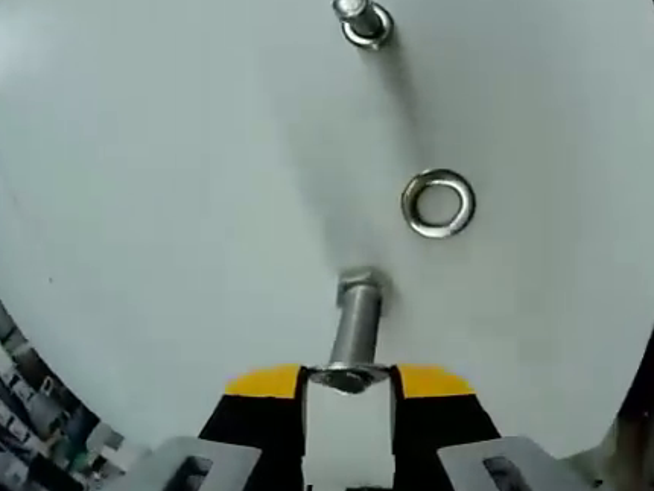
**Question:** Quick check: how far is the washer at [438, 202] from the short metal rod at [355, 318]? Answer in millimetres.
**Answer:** Looks like 70 millimetres.

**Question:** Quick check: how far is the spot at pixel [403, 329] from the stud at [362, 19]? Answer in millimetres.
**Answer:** Looks like 173 millimetres.

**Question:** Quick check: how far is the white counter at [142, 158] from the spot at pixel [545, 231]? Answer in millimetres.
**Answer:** Looks like 236 millimetres.

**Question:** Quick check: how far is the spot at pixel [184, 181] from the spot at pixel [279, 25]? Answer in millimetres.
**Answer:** Looks like 101 millimetres.

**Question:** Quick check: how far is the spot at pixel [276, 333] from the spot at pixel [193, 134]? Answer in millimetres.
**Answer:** Looks like 144 millimetres.

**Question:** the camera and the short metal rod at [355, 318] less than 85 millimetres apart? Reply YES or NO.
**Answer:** NO

